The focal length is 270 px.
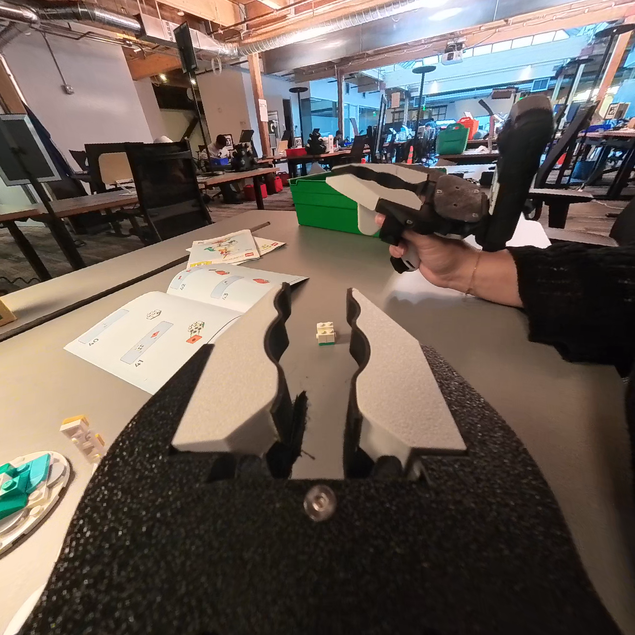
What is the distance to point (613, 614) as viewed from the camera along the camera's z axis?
108 millimetres

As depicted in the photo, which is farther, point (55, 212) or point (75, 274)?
point (55, 212)

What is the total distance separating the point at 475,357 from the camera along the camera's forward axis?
236mm

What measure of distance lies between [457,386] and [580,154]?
632.6cm

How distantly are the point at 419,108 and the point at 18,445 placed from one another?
19.697 feet

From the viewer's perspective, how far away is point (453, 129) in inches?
128.25

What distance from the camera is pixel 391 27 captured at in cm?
476.6

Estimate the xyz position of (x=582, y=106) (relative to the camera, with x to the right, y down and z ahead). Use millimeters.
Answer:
(1630, -1296, 1640)

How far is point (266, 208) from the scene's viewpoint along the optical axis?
475.6 centimetres

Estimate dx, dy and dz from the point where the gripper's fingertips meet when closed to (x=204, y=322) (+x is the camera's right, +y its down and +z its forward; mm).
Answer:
(-121, 21, 131)

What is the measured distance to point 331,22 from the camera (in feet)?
15.40

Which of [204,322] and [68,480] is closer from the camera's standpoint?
[68,480]

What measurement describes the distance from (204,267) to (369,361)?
1.298 ft

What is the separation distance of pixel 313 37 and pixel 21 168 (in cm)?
587.3

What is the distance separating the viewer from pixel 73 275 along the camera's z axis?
477mm

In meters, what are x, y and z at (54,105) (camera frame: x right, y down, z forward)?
(-4.565, -3.680, 4.628)

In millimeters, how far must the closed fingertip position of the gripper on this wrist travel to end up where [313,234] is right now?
470

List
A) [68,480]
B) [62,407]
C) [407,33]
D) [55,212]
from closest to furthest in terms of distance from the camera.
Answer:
[68,480] → [62,407] → [55,212] → [407,33]

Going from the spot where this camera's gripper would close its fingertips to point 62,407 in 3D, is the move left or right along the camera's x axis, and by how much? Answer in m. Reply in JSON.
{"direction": "left", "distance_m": 0.211}

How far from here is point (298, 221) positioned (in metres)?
0.70

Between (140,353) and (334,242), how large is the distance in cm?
38.9

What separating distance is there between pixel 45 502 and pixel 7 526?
0.01 metres

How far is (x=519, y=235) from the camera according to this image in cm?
48.4

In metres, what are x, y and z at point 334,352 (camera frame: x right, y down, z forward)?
(0.016, 0.033, 0.253)

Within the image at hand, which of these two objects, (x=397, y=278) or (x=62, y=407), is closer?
(x=62, y=407)

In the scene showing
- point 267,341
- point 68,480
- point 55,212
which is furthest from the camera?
point 55,212

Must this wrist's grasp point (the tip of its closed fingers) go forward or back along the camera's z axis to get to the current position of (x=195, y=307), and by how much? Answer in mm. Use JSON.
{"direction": "forward", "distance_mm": 165}
